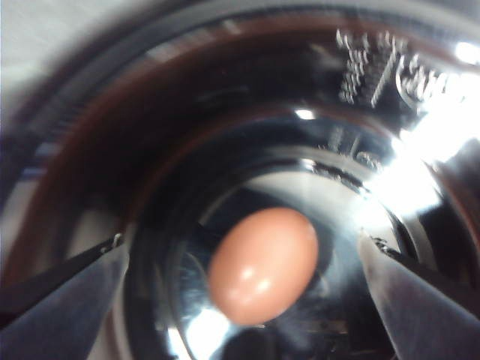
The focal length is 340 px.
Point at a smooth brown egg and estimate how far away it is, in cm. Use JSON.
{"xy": [262, 264], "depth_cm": 14.0}
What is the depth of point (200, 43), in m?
0.140
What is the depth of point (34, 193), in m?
0.133
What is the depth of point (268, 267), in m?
0.140
